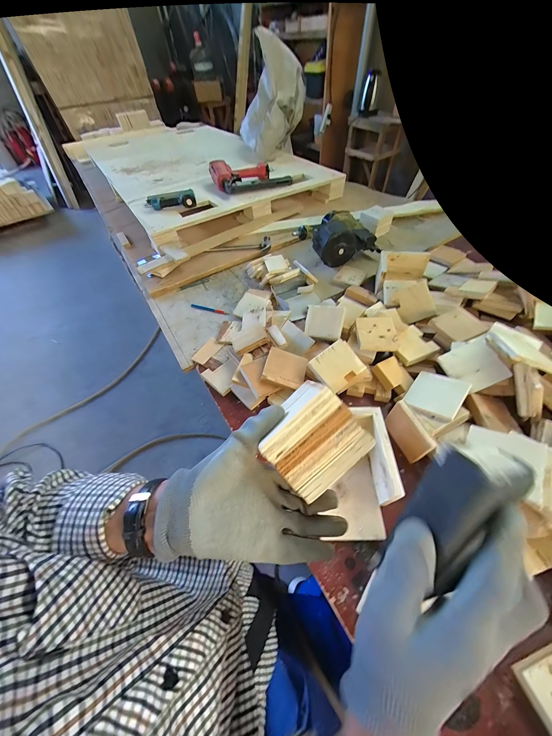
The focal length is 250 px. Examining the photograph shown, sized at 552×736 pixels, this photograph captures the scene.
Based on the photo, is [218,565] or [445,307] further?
[445,307]

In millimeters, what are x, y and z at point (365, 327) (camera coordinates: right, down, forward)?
(206, -93, 566)

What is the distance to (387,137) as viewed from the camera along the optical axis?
1.88 meters

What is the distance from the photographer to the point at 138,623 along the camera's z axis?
22.2 centimetres

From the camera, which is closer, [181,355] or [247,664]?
[247,664]

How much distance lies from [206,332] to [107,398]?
0.96 m

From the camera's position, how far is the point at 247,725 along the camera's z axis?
25.2 centimetres

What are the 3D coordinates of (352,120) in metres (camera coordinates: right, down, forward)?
(0.597, -1.944, 1.933)

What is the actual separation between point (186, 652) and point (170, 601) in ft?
0.20

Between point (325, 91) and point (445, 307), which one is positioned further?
point (325, 91)

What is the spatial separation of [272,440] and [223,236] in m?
0.93

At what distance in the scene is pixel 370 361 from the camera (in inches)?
21.81

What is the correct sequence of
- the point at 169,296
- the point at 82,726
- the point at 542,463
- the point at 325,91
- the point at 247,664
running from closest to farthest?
the point at 82,726
the point at 247,664
the point at 542,463
the point at 169,296
the point at 325,91

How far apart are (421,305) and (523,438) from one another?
1.173ft

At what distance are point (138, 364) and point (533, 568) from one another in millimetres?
1596

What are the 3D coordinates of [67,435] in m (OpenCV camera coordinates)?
(-1.008, 0.327, 1.194)

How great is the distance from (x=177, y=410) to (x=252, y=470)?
3.898 feet

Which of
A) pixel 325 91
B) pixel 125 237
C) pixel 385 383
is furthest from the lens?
pixel 325 91

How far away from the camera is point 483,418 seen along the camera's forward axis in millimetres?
434

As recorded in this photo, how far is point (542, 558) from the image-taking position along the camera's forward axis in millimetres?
356

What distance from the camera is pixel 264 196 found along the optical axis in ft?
3.37

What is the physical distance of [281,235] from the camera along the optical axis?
100.3 centimetres

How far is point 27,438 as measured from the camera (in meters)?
1.13
